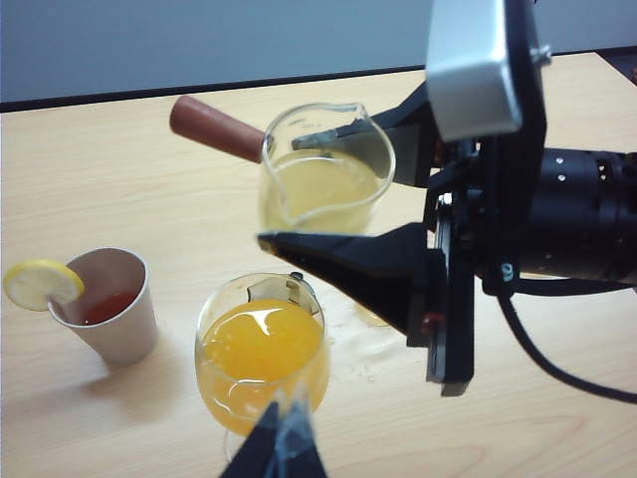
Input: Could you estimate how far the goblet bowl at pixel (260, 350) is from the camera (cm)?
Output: 23.9 centimeters.
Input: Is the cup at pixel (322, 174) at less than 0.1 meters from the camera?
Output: No.
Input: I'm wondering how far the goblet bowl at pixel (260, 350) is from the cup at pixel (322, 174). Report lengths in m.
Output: 0.099 meters.
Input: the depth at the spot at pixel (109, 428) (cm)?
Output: 38.2 centimeters.
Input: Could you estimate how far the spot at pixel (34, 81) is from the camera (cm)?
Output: 173.3 centimeters.
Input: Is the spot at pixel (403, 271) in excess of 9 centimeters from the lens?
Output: Yes.
